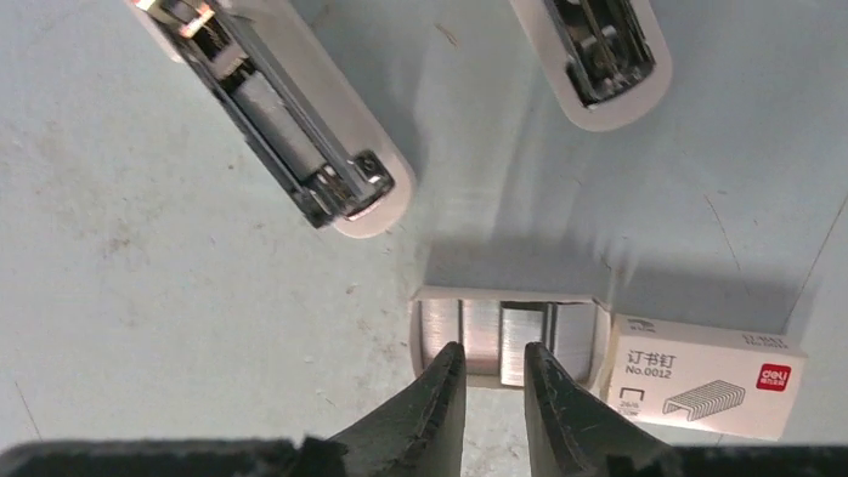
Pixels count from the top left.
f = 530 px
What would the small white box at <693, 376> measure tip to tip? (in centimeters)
5.6 cm.
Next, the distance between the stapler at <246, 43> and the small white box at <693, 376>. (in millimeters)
147 mm.
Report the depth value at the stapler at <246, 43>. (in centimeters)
12.3 cm.
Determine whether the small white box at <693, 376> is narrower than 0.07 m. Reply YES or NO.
YES.
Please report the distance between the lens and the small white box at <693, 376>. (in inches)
6.0 in.
